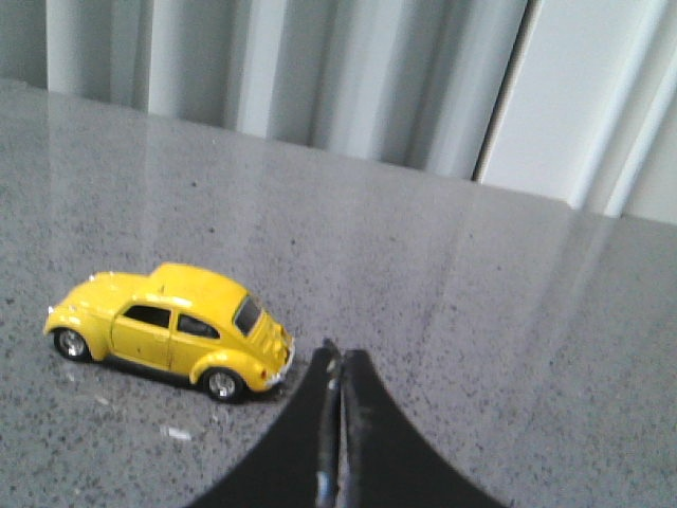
pixel (167, 23) depth:
59.6 cm
depth reading for pixel (0, 235):
31.7 cm
more remote of pixel (353, 25) and pixel (334, 412):
pixel (353, 25)
sensor-to-pixel (154, 333) distance:
22.3 cm
pixel (469, 179) depth value:
67.6 cm
lens-to-pixel (366, 453) distance:
7.1 cm
